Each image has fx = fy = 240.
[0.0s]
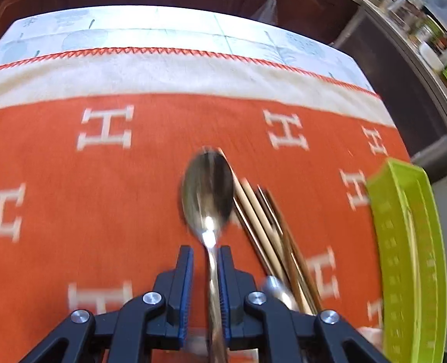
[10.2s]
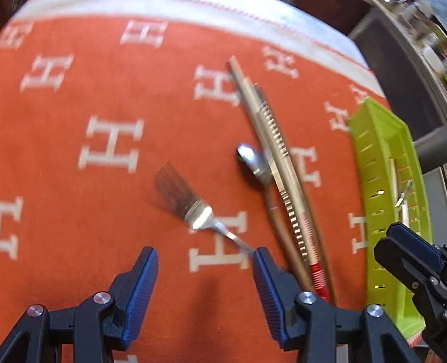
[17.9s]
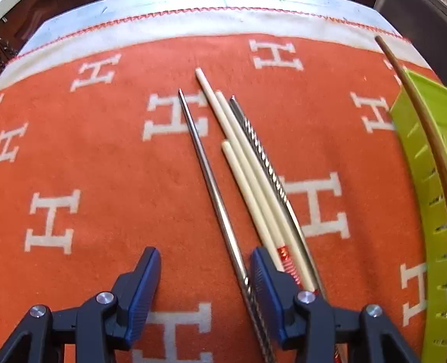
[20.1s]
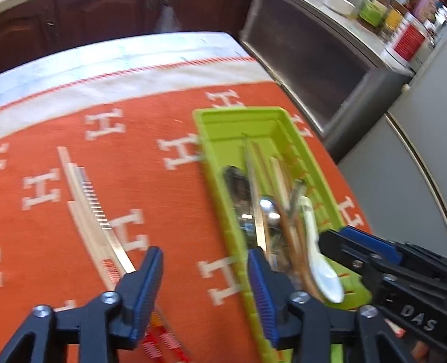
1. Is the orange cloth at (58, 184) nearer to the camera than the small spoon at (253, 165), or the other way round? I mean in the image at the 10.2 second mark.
orange cloth
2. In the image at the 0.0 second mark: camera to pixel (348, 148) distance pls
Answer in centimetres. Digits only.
26.2
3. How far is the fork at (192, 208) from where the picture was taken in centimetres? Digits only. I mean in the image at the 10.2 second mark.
17.1
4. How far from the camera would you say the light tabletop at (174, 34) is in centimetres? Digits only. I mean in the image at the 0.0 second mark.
25.7
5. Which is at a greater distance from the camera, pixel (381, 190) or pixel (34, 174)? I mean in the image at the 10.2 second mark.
pixel (381, 190)
